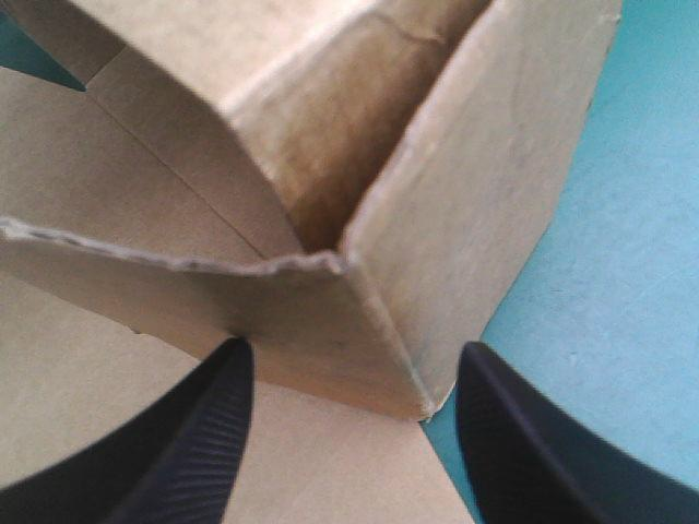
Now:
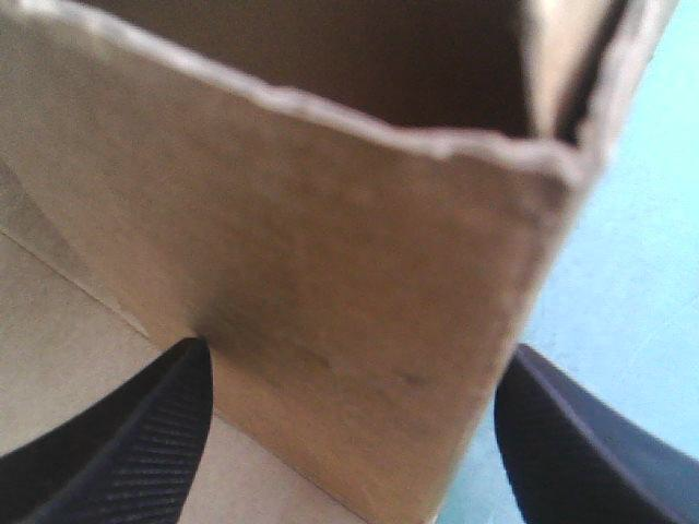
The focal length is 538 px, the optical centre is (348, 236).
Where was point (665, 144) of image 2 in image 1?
out of view
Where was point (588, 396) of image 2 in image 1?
on the gripper
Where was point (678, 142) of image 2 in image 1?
out of view
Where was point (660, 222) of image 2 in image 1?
out of view
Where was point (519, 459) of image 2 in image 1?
on the gripper
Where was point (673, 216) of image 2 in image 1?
out of view
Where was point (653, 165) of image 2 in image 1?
out of view
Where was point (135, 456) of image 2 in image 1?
on the gripper
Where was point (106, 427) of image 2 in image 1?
on the gripper
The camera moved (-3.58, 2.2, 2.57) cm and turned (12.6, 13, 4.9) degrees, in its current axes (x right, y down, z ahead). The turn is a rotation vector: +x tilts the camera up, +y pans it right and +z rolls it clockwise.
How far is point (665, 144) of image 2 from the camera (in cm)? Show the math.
In image 1: out of view, so can't triangulate
Estimated depth: about 26.2 cm
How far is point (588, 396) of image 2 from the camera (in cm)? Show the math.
In image 1: it moves with the camera, so can't triangulate
Estimated depth: about 9.5 cm
